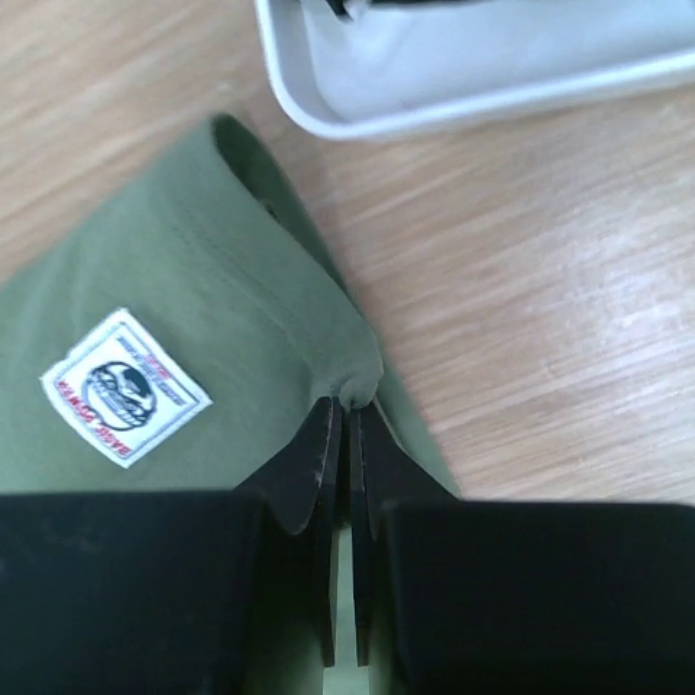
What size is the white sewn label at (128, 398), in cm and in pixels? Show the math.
True size ≈ 4.1 cm
Edge pixels: (79, 344), (164, 438)
Size in the image = sqrt((164 - 79)^2 + (438 - 344)^2) = 127 px
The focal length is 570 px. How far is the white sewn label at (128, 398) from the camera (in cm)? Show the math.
Depth = focal length * true size / size in the image = 570 * 4.1 / 127 = 18.4 cm
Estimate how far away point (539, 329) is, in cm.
17.0
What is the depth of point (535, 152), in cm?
16.0
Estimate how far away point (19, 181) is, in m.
0.188
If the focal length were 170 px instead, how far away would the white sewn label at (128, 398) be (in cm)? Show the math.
Depth = focal length * true size / size in the image = 170 * 4.1 / 127 = 5.5 cm
